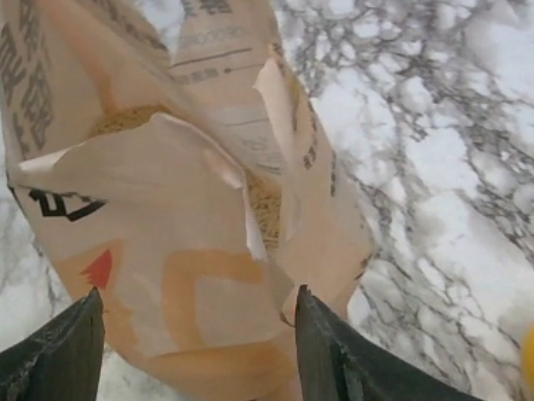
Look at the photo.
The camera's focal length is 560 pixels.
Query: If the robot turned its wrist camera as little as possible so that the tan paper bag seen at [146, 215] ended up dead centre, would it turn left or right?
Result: left
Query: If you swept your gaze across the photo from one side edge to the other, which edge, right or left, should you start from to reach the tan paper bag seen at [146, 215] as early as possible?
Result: left
